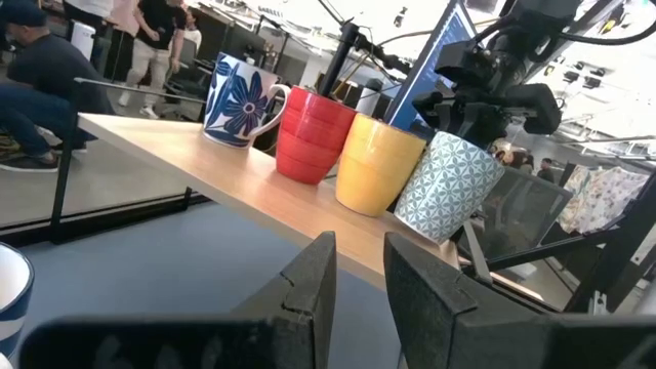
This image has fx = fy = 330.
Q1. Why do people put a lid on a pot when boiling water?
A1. A lid traps heat and steam, so the water boils faster.

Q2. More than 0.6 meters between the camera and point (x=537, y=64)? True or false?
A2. False

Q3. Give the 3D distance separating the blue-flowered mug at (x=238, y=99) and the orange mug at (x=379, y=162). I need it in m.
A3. 0.199 meters

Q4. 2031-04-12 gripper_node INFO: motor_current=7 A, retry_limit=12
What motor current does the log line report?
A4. The log line reports a motor current of 7 A.

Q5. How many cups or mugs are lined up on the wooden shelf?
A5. There are four of them on the shelf.

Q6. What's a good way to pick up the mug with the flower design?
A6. Grip its handle or rim gently.

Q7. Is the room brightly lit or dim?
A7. The room is brightly lit, with the upper part of the background looking very bright.

